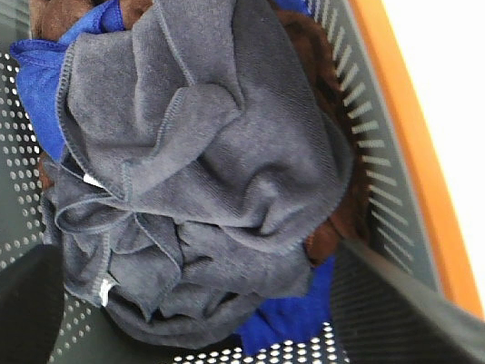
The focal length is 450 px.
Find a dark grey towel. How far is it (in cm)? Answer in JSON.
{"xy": [190, 113], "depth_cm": 25.7}
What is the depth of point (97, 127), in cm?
32.4
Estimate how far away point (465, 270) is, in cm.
17.6
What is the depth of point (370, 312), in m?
0.098
